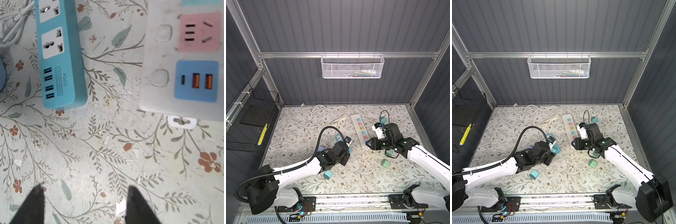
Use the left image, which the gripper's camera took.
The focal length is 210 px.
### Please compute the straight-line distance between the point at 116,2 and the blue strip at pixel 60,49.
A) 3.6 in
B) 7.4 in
A) 3.6 in

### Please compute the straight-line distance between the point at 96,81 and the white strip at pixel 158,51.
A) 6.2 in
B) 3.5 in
B) 3.5 in

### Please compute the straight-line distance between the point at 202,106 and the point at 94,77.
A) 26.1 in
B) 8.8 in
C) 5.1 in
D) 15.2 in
C) 5.1 in

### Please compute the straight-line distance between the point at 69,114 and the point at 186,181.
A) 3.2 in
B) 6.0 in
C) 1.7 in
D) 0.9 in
B) 6.0 in

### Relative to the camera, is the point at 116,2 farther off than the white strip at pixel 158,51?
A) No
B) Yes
B) Yes

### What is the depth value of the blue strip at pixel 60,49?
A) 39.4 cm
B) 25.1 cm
B) 25.1 cm

